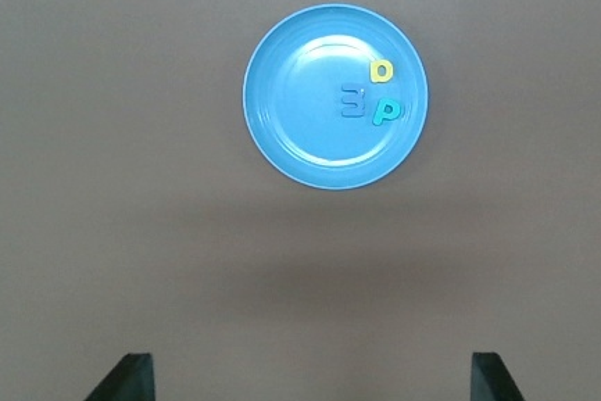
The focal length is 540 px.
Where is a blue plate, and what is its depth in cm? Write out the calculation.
Position in the image: (336, 82)
Endpoints: (243, 97), (428, 97)
Size in pixels = 428 − 243 = 185 px
Actual size ≈ 19.7 cm
Depth = focal length × actual size / size in pixels = 540 × 19.7 / 185 = 57.5 cm
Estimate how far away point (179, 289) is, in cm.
63.0
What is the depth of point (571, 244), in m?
0.623
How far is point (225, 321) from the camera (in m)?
0.637
